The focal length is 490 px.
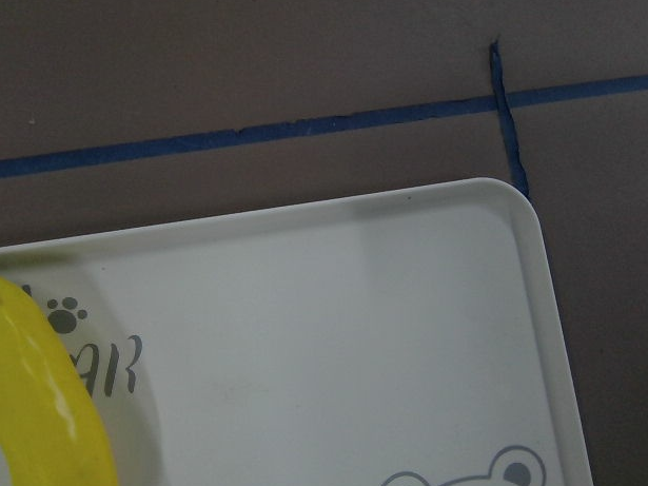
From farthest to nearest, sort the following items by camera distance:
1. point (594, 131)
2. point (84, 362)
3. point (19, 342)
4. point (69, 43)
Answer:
point (594, 131)
point (69, 43)
point (84, 362)
point (19, 342)

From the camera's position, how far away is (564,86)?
31.9 centimetres

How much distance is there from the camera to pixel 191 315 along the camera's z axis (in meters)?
0.266

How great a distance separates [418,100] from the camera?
0.994 feet

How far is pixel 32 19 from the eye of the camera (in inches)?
10.82

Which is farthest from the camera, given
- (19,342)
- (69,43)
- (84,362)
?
(69,43)

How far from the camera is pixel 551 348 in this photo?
0.289 meters

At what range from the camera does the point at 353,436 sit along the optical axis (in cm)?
27.0

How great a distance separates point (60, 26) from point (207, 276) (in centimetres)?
16.5

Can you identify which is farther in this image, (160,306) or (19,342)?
(160,306)

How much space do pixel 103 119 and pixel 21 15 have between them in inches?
2.98

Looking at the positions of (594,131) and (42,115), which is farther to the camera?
(594,131)

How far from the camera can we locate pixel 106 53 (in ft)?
0.914

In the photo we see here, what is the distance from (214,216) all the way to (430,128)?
0.463 ft

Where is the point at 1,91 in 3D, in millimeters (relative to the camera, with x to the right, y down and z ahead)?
(-177, -83, 268)

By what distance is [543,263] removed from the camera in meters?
0.292

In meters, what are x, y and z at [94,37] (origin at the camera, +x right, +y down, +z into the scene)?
(-0.131, -0.117, 0.279)

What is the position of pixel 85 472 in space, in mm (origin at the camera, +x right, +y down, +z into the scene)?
(-109, 105, 221)

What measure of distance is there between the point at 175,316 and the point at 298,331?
68 millimetres

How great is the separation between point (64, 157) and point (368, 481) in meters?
0.244

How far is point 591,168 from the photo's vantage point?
31.5cm

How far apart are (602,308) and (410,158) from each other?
0.496ft

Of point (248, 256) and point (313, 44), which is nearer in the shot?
point (248, 256)
